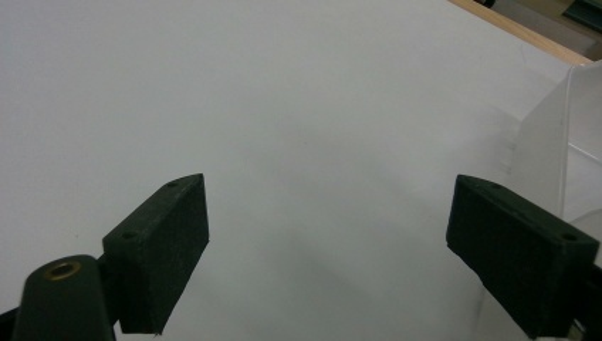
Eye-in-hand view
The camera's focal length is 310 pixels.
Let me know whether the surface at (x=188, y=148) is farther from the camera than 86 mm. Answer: yes
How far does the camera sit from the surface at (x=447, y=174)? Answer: 187 mm
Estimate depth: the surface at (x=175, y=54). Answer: 195 mm
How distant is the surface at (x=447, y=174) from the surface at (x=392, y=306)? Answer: 91 mm
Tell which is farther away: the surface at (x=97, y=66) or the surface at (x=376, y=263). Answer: the surface at (x=97, y=66)
